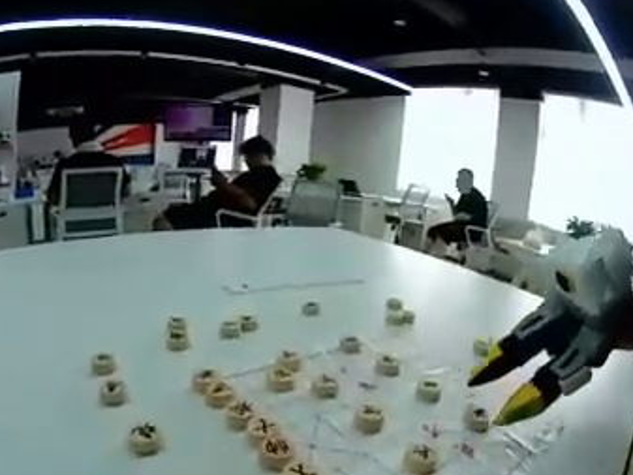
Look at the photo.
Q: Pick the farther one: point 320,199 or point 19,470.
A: point 320,199
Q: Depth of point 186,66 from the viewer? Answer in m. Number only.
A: 5.45
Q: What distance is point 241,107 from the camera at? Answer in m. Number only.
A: 6.65
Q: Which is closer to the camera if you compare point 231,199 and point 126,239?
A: point 126,239
